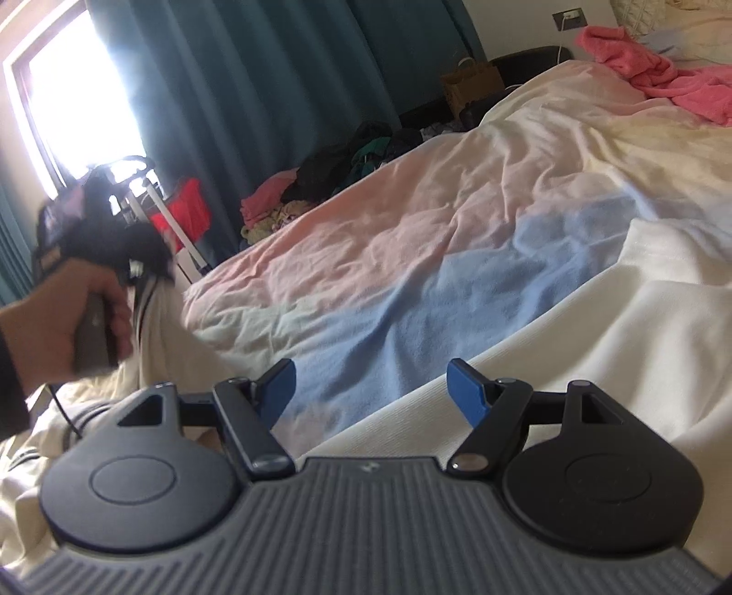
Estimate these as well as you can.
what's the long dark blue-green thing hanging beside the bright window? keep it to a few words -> a curtain
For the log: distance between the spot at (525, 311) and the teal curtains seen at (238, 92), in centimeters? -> 157.0 cm
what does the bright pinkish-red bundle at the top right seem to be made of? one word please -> fabric
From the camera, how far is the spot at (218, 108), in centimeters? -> 127.9 cm
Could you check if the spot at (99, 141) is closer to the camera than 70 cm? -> Nope
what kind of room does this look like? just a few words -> a bedroom
